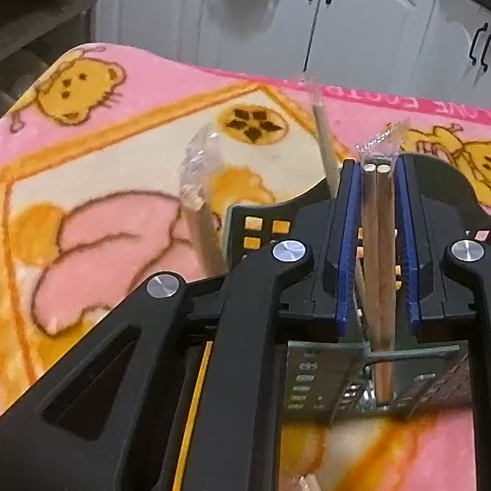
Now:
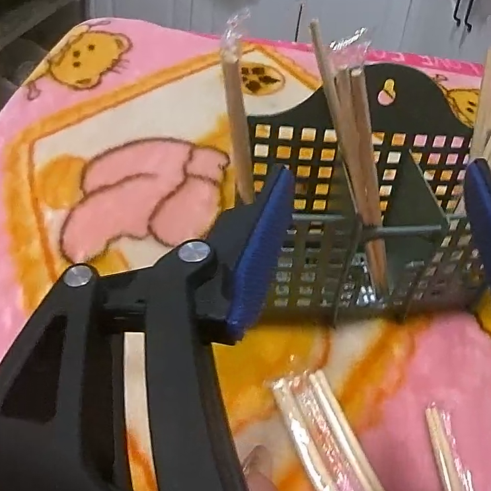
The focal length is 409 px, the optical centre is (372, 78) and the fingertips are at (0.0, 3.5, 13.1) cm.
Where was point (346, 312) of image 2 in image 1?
[344, 414]
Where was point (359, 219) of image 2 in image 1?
[367, 346]
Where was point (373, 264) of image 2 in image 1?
[378, 379]
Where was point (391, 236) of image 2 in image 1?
[401, 358]
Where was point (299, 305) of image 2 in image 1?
[291, 406]
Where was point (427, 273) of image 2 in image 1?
[438, 382]
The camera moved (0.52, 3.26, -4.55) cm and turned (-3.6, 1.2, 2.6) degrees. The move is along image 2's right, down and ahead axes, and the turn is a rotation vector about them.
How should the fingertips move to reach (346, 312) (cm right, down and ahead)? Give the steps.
In image 1: (344, 414)
Lens distortion: too large to triangulate
Depth ≈ 23.7 cm
Right of the camera ≈ -1.7 cm
Down from the camera ≈ 15.4 cm
Offset = (right, down, depth) − fingertips = (-1.7, 15.4, 23.7) − (0.0, 3.5, 13.1) = (-1.7, 11.9, 10.6) cm
Would closing now pinch that exact spot? no
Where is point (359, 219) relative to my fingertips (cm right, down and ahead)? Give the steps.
In image 1: (367, 346)
Lens distortion: too large to triangulate
Depth ≈ 19.8 cm
Right of the camera ≈ -0.7 cm
Down from the camera ≈ 7.1 cm
Offset = (right, down, depth) − fingertips = (-0.7, 7.1, 19.8) − (0.0, 3.5, 13.1) = (-0.7, 3.6, 6.7) cm
Would closing now pinch that exact spot? no
